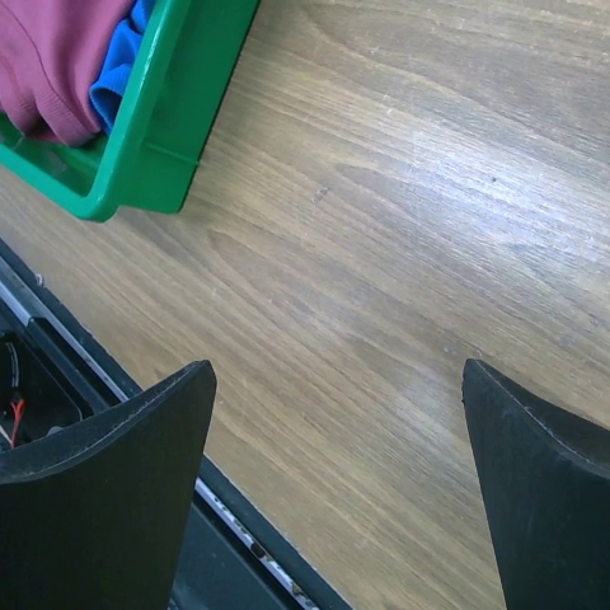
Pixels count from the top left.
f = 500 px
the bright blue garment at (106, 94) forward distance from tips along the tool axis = 17 centimetres
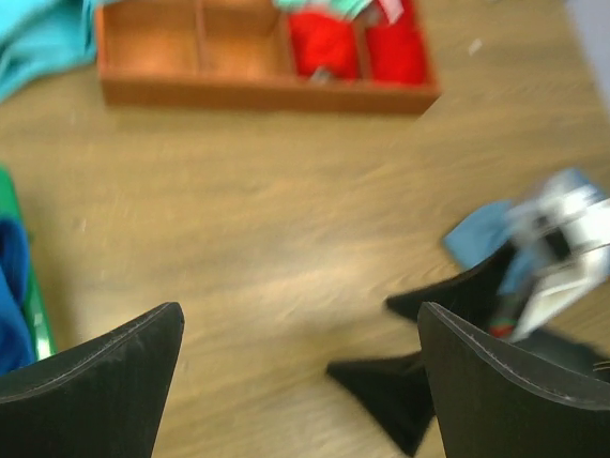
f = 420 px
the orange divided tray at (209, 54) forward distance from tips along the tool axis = 37 centimetres
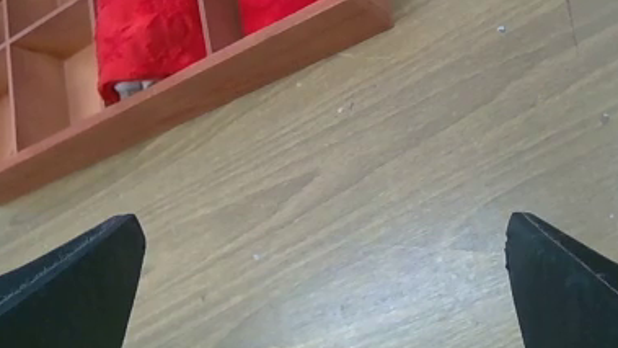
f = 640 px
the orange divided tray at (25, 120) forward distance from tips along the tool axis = 21 centimetres
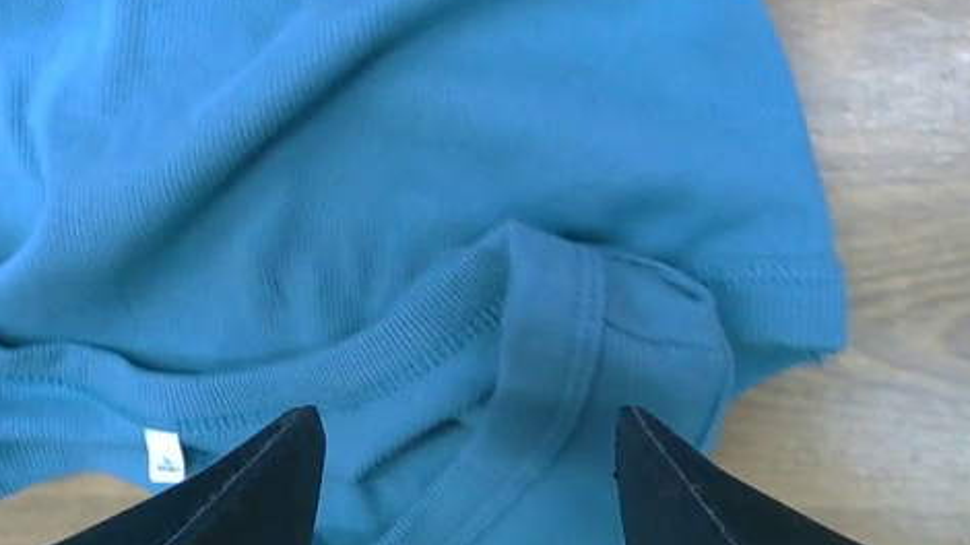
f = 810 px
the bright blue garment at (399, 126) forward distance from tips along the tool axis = 8 centimetres
